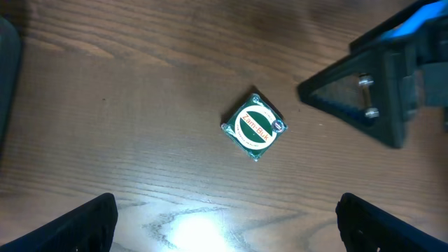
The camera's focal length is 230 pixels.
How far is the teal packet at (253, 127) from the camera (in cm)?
30.2
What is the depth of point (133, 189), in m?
0.295
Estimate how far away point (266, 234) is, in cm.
31.8
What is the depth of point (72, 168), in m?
0.286
